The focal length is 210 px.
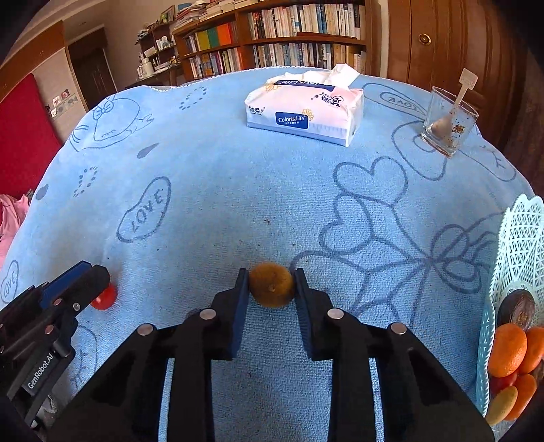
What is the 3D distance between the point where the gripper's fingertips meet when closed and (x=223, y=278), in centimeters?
3.3

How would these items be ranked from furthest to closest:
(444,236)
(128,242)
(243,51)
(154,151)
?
(243,51) → (154,151) → (128,242) → (444,236)

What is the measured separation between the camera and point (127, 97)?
0.305 m

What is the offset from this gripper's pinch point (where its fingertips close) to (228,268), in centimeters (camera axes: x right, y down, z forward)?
(-2.9, -0.6, 0.9)

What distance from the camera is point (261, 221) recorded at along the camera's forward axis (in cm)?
15.7

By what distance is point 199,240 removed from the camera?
154mm

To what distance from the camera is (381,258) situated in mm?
126

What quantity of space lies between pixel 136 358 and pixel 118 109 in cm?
44.4

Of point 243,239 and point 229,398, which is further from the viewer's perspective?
point 243,239

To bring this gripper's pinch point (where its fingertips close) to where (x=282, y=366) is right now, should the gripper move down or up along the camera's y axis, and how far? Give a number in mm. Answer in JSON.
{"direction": "down", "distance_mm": 44}

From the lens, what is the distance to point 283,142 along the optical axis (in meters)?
0.209

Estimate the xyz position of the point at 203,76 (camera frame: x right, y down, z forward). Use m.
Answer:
(-0.581, -1.280, 1.438)

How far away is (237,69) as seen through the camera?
4.021 feet

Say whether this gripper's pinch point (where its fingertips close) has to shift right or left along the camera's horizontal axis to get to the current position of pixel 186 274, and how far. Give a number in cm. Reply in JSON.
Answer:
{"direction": "left", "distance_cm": 6.1}

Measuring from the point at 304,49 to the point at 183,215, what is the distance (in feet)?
4.024

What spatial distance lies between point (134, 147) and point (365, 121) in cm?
34.1

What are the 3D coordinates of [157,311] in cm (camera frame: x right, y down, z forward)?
(-7.8, 6.2, 12.2)

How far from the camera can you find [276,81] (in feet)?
0.704

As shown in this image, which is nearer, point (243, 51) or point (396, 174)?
point (396, 174)

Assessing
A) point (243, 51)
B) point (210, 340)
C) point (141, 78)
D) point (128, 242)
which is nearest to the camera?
point (210, 340)

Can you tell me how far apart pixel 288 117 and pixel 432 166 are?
169 millimetres

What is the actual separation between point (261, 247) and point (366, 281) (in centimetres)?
7.4

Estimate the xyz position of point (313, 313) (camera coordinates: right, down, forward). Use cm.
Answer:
(1.8, 3.8, 8.1)

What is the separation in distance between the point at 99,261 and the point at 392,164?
30.2 cm

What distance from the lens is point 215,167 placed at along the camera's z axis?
7.85 inches

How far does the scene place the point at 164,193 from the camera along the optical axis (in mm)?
190

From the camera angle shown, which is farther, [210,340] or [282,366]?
[282,366]
